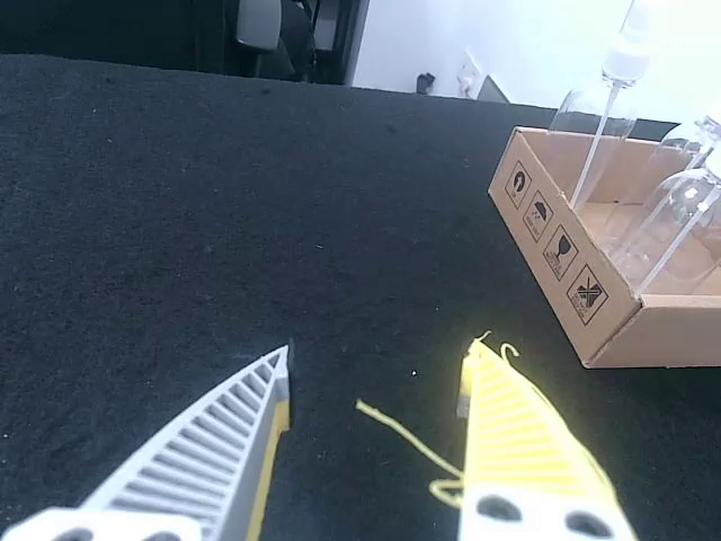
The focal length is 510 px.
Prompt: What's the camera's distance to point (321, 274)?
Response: 0.276 meters

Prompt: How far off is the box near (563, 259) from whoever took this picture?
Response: 0.275 meters

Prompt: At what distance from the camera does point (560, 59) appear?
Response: 1.256 meters

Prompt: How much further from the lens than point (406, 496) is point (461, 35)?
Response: 1.463 meters

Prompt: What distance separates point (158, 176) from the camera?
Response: 0.310 meters

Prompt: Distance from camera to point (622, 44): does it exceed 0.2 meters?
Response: yes

